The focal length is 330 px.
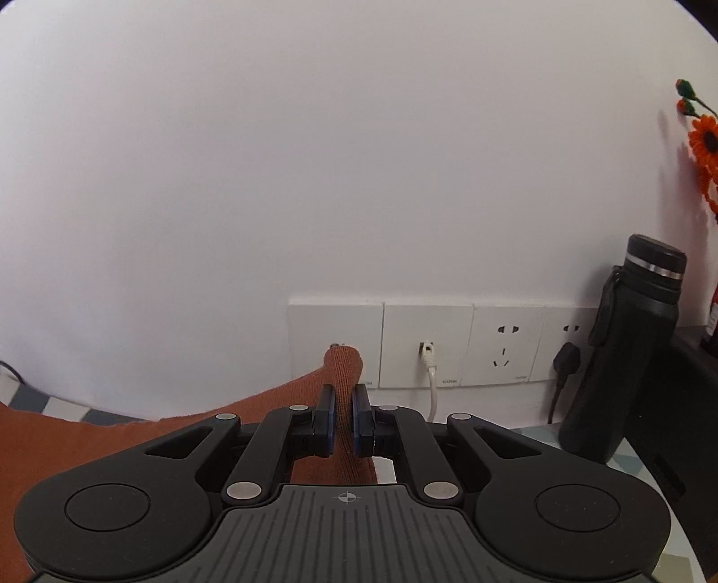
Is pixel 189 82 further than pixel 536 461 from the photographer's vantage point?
Yes

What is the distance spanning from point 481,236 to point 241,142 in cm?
21.1

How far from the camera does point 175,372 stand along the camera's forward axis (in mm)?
319

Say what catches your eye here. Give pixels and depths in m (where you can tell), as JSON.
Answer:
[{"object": "garment", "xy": [343, 363]}, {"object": "black bottle", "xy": [628, 350], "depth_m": 0.211}, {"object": "patterned tablecloth", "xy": [539, 437]}]

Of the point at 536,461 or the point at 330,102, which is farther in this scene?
the point at 330,102

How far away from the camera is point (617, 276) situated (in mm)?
219

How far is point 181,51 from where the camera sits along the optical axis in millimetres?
196

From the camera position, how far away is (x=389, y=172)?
24.3 centimetres

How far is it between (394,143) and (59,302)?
0.393 metres

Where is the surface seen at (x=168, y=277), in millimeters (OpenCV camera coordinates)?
(-159, -33, 279)

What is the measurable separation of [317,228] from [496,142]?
0.167 metres

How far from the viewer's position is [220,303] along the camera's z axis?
0.945 ft

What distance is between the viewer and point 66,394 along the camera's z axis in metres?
0.343

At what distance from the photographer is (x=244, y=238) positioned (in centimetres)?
26.5

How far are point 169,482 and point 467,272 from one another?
0.882 feet

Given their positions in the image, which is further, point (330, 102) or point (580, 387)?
point (580, 387)

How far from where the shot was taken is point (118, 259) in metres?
0.272

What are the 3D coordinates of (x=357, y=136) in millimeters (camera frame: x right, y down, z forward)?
(12, -135, 232)
